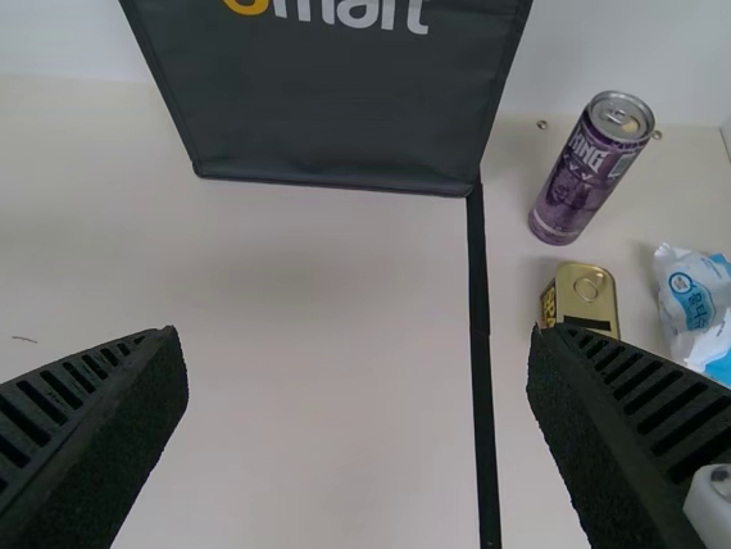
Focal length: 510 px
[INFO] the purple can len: 15cm
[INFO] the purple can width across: 5cm
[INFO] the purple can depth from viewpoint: 39cm
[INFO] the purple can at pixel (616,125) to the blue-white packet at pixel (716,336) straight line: 20cm
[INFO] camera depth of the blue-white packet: 42cm
